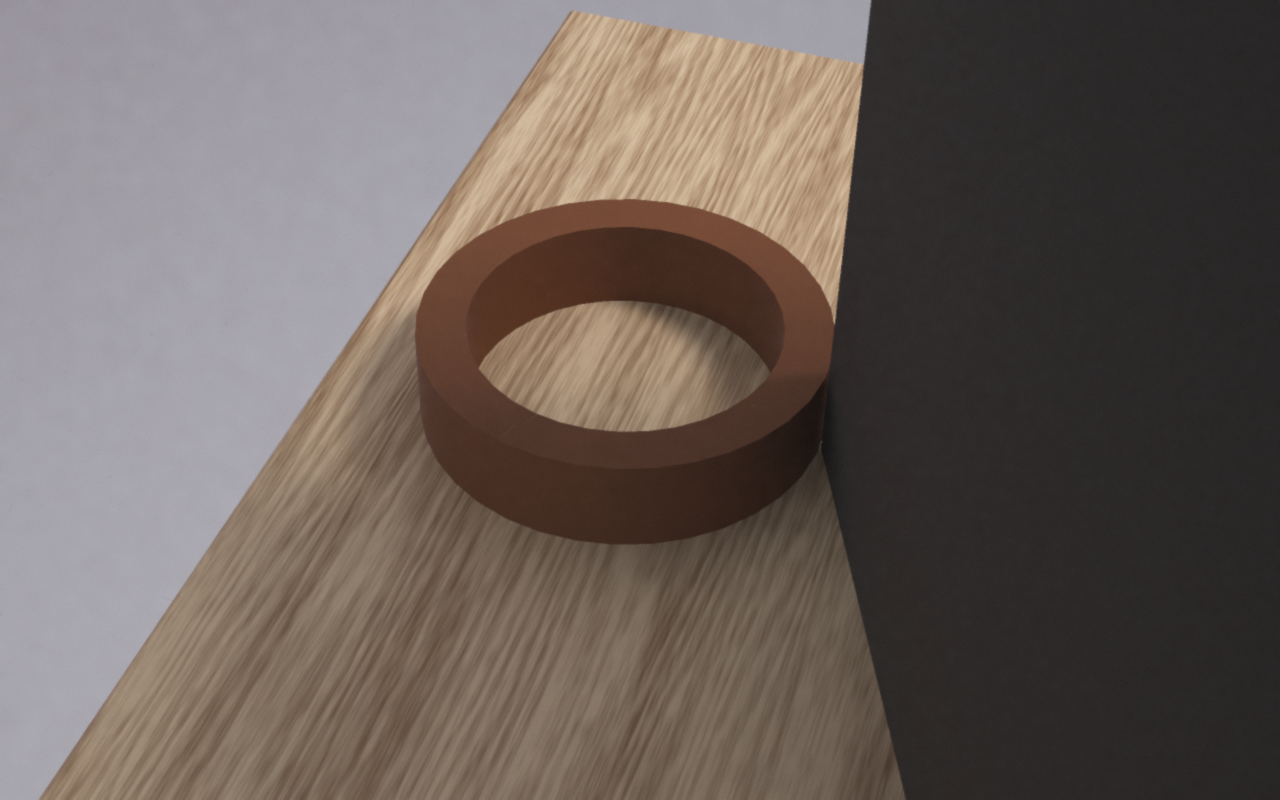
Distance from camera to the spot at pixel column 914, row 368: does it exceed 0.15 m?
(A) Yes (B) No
(A)
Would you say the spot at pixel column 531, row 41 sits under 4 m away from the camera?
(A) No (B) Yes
(B)
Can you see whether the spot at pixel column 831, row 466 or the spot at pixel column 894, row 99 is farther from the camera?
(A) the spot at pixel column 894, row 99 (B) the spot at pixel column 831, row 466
(B)
